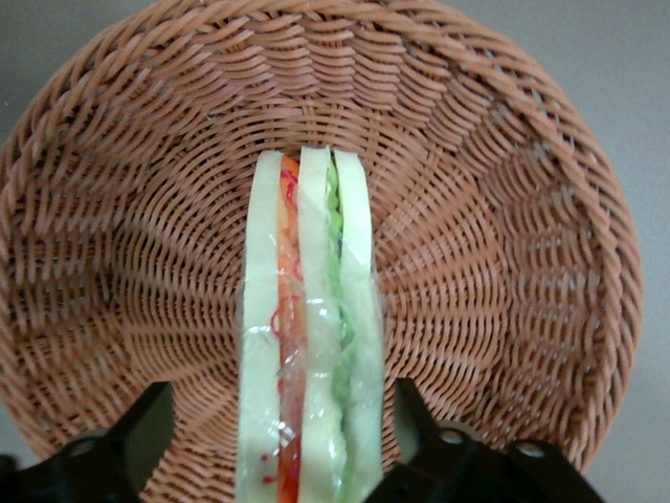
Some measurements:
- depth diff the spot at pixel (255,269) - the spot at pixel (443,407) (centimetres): -8.6
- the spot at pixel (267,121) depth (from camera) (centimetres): 19.8
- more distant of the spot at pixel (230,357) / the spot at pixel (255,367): spot at pixel (230,357)
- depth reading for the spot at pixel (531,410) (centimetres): 20.2
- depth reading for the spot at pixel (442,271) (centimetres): 20.9
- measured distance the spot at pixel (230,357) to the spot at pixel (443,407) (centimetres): 12.3
